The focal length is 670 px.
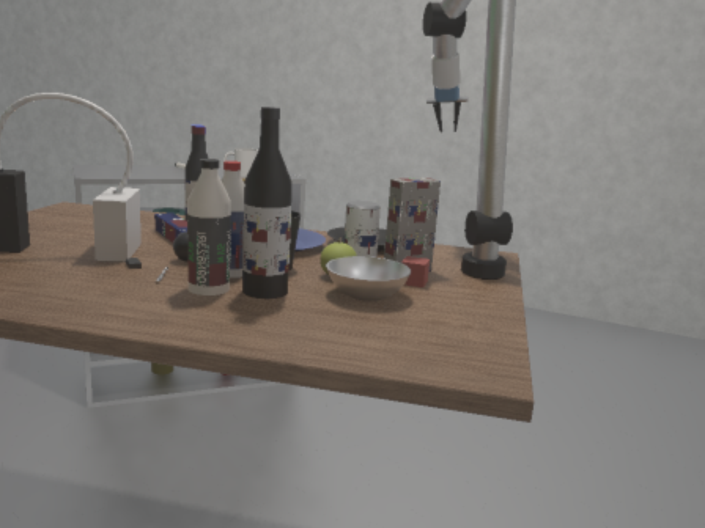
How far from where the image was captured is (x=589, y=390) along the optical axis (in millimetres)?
2702

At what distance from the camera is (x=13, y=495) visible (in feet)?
5.955

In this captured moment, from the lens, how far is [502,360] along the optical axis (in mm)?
902

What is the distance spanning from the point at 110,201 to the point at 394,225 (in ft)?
1.684

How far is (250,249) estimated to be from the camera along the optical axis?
41.83 inches

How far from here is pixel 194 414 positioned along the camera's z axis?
2308 mm

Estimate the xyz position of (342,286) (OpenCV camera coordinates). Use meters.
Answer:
(-0.016, 0.037, 1.083)

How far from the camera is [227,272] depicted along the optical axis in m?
1.091

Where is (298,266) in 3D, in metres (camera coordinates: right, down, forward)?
(-0.103, 0.005, 1.272)

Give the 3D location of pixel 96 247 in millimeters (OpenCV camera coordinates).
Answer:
(-465, -30, 1210)

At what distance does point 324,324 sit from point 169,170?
155.9cm

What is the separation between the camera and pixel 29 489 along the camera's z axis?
1.846 m

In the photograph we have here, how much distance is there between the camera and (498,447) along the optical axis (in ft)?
7.322

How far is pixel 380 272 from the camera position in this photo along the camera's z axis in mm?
1178

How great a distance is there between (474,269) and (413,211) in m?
0.165
